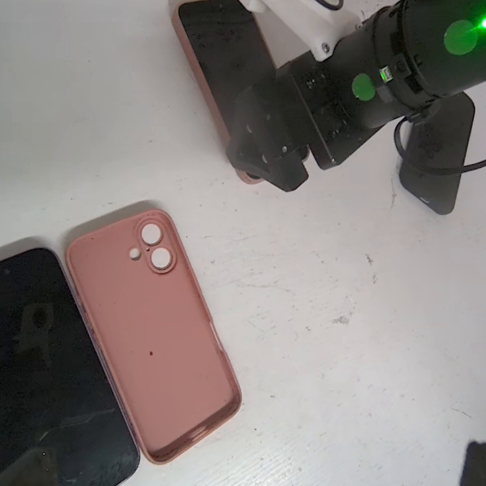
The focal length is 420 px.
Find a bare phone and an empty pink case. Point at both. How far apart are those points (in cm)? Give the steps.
Bare phone: at (30, 361), depth ≈ 25.2 cm
Empty pink case: at (152, 335), depth ≈ 29.0 cm
Difference across the image ≈ 6.4 cm
Depth difference = 29.0 − 25.2 = 3.8 cm
Straight-line distance = √(difference across the image² + depth difference²) = √(6.4² + 3.8²) = 7.4 cm
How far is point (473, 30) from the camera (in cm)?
19.9
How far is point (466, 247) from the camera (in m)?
0.47
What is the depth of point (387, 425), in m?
0.37
